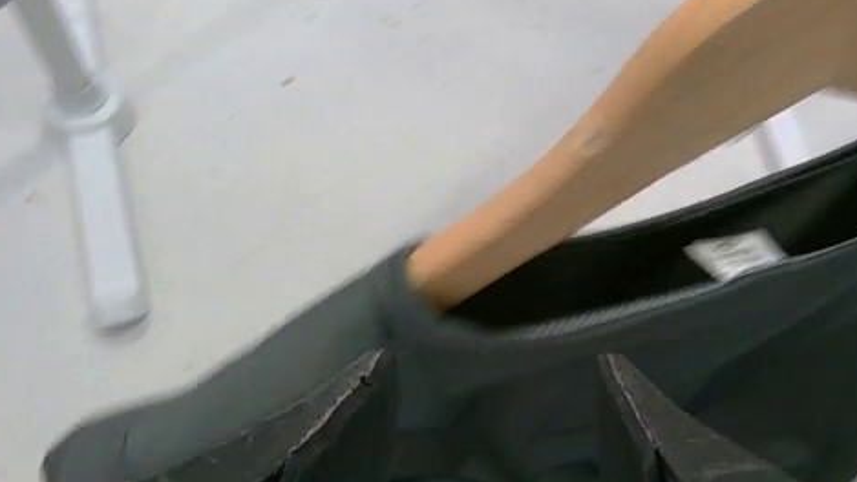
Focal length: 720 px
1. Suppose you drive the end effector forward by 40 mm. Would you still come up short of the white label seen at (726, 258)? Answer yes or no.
Yes
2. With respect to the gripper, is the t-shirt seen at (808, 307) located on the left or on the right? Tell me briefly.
Right, no doubt.
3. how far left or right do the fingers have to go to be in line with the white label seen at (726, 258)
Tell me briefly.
Around 70 mm to the right.
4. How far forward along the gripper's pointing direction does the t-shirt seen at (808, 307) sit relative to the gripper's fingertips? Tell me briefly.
68 mm or so.
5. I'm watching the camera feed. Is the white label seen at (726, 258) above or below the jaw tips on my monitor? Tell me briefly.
In the shot, the white label seen at (726, 258) is above the jaw tips.
